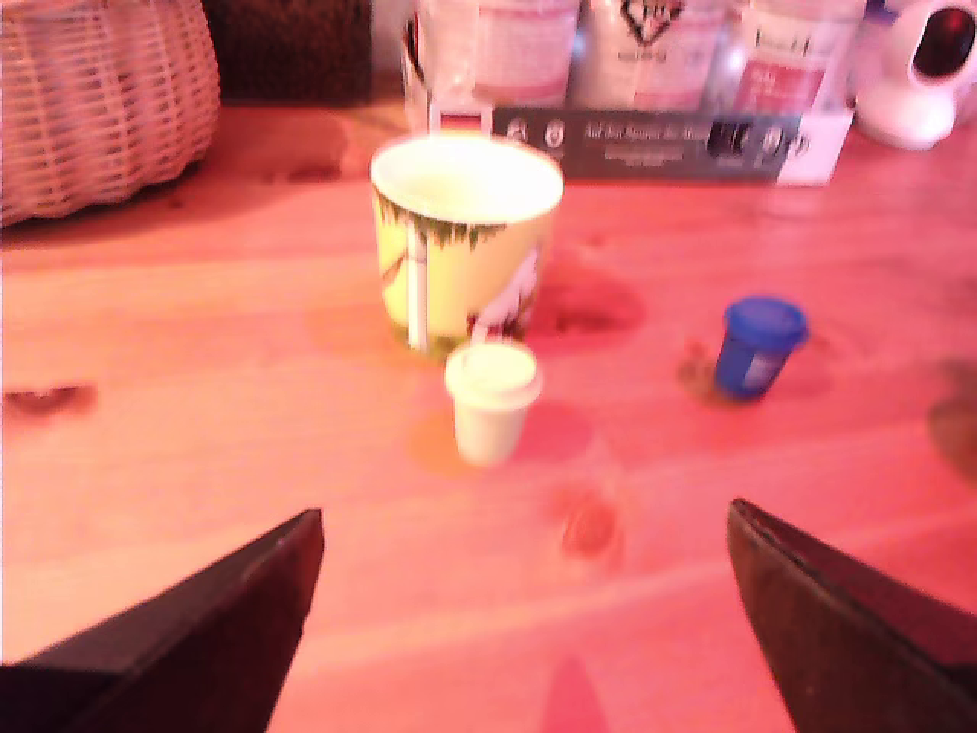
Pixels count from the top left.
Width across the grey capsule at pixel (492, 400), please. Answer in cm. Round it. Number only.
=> 3
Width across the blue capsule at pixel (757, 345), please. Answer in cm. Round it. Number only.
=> 3
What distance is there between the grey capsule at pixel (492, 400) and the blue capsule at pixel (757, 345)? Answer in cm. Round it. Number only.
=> 12
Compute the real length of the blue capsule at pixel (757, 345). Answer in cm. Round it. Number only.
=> 5
